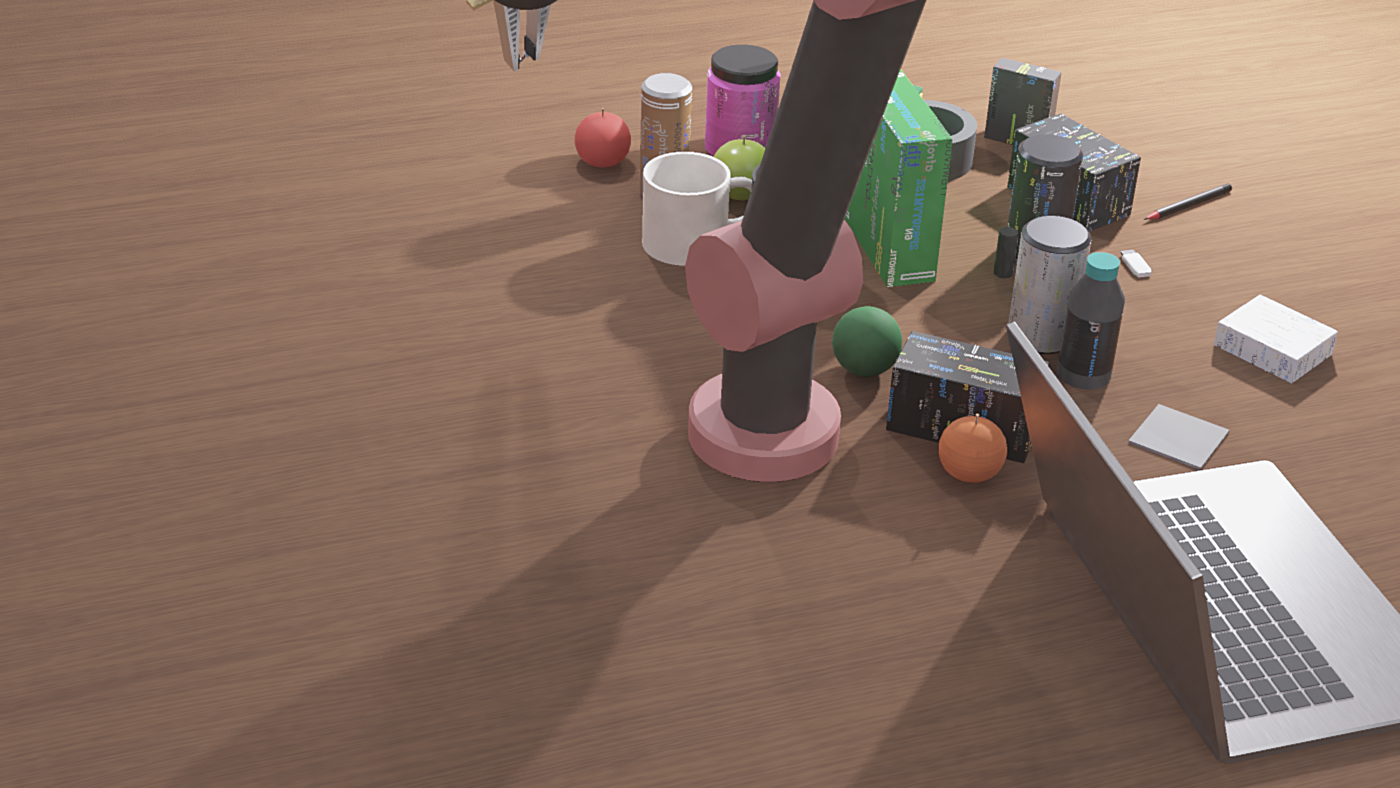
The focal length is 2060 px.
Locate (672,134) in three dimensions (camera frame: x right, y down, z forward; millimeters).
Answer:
(-29, -273, 2170)

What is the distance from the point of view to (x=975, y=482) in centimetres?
183.1

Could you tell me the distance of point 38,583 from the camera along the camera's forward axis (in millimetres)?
1686

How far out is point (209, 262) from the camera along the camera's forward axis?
2.096 metres

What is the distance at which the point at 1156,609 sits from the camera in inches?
61.70

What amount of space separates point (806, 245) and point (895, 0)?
274 mm

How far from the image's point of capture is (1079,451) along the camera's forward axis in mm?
1609

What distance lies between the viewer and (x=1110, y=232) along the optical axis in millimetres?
2208

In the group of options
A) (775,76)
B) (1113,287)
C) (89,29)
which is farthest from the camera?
(89,29)

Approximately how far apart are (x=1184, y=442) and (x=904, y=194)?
37.3 centimetres

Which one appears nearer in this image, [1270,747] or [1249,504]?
[1270,747]

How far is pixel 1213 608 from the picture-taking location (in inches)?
66.63

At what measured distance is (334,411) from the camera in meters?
1.895

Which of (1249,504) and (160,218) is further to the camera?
(160,218)

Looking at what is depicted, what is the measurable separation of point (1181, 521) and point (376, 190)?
3.099 feet

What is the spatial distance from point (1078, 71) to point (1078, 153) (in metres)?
0.460

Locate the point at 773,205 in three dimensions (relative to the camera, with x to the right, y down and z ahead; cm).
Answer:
(6.0, -15.4, 167.8)
